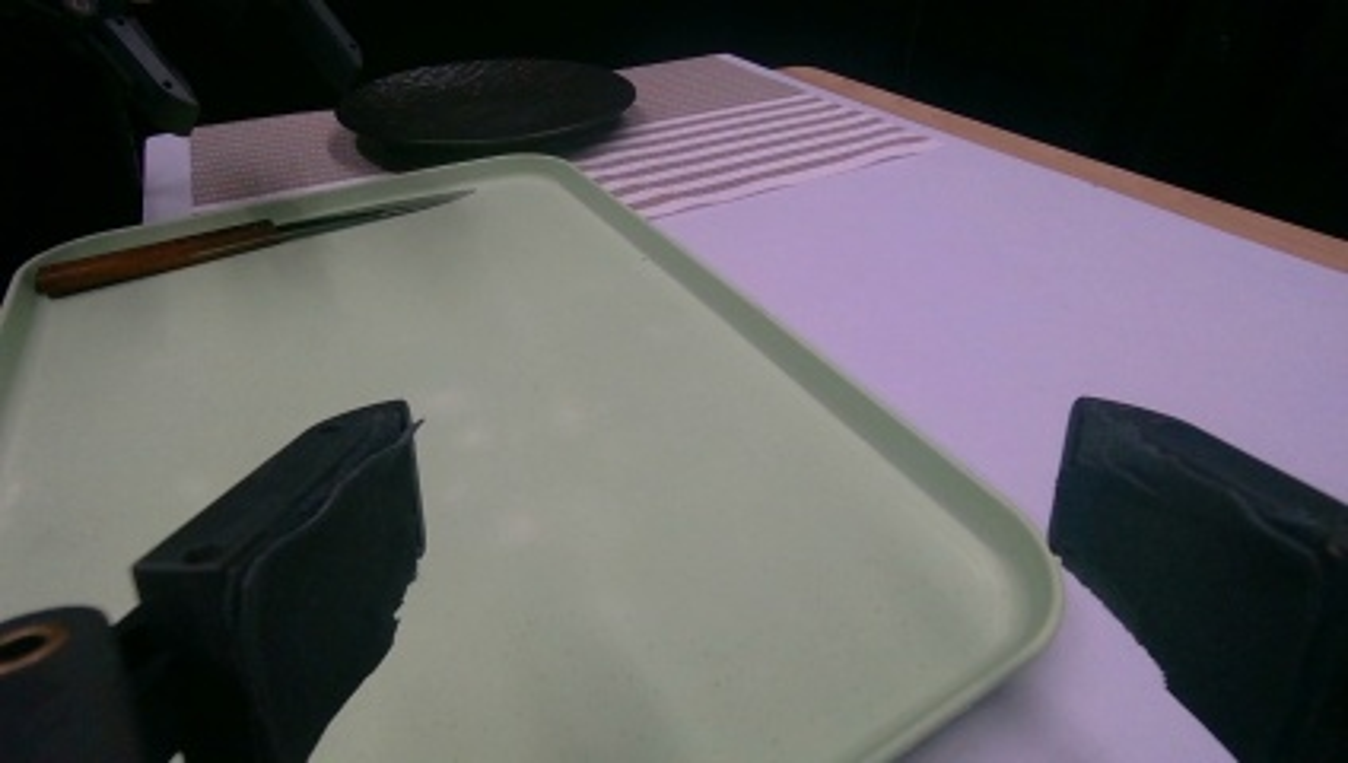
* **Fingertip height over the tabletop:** 87 millimeters
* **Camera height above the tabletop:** 161 millimeters
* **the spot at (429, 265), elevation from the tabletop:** 0 millimeters
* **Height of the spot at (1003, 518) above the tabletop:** 16 millimeters
